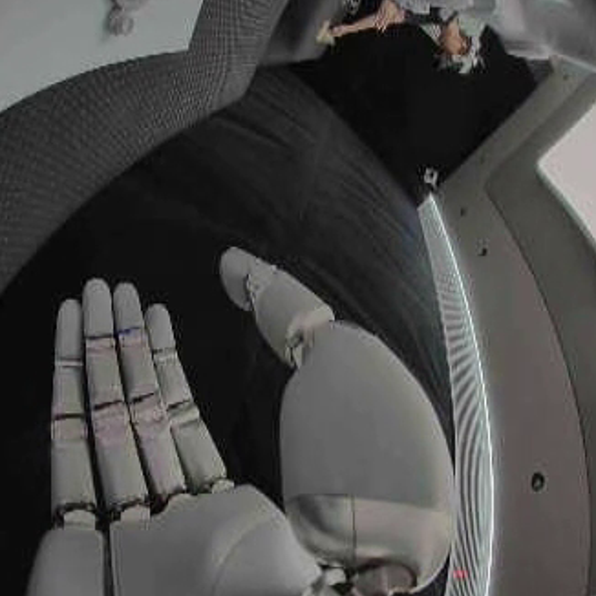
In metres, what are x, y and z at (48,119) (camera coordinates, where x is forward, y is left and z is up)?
(0.121, 0.198, 0.139)

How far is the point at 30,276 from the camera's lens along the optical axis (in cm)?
16.3

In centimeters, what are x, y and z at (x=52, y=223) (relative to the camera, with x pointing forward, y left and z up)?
(18.6, 27.2, 8.4)

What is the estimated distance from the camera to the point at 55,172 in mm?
160

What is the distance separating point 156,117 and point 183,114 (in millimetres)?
102

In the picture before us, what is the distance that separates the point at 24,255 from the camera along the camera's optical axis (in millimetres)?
154

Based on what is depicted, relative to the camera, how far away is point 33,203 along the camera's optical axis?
0.144 m

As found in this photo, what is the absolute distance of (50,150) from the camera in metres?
0.140

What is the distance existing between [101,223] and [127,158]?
95mm

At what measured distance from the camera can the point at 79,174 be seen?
0.201 m

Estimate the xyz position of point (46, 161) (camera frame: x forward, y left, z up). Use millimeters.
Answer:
(141, 223, 119)

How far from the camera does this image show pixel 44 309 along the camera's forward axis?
6.66 inches

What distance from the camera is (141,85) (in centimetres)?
23.1

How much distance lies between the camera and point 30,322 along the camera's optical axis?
15.2cm
